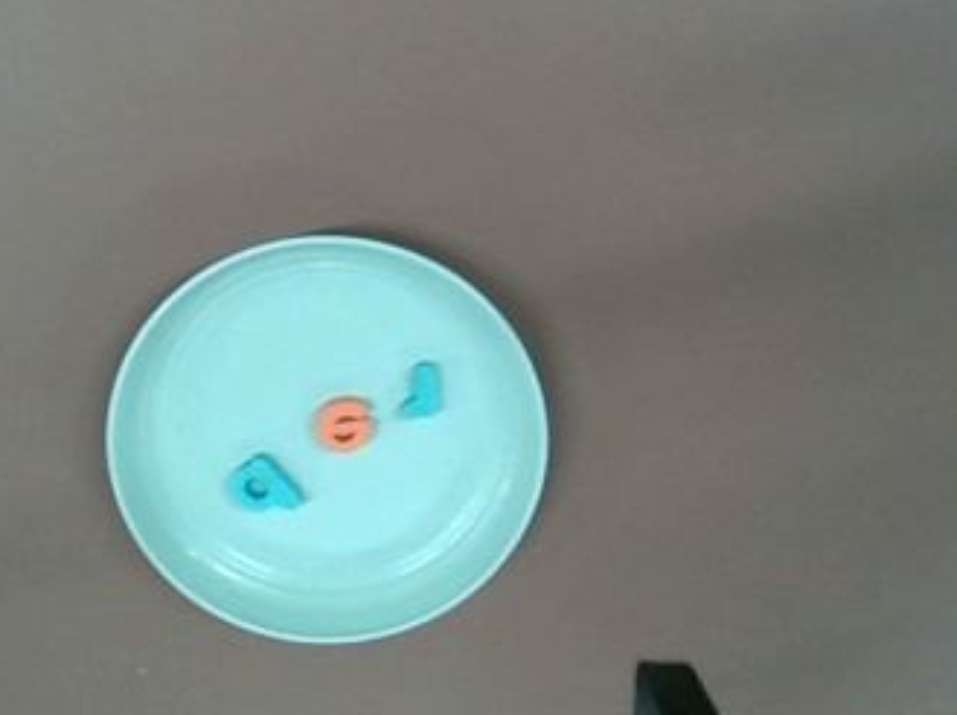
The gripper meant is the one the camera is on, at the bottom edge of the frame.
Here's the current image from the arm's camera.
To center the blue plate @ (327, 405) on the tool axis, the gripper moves 0.01 m left and 0.04 m down.
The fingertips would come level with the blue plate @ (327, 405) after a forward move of 0.36 m.
